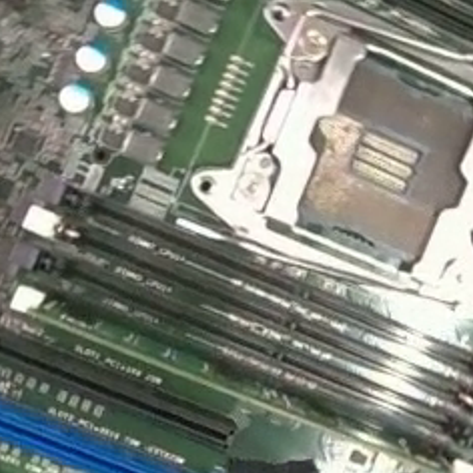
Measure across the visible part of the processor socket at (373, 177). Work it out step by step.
Physical size ~ 7.5 cm
Endpoints: (339, 275), (421, 42)
Apparent size = sqrt((421 - 339)**2 + (275 - 42)**2) = 247 px
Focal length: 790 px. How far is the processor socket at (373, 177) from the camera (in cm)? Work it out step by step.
Distance = focal length * physical size / apparent size = 790 * 7.5 / 247 = 24.0 cm
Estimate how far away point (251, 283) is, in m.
0.241
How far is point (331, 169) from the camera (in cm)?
23.9
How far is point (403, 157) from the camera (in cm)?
24.1
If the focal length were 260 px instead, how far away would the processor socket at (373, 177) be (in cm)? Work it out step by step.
Distance = focal length * physical size / apparent size = 260 * 7.5 / 247 = 7.9 cm
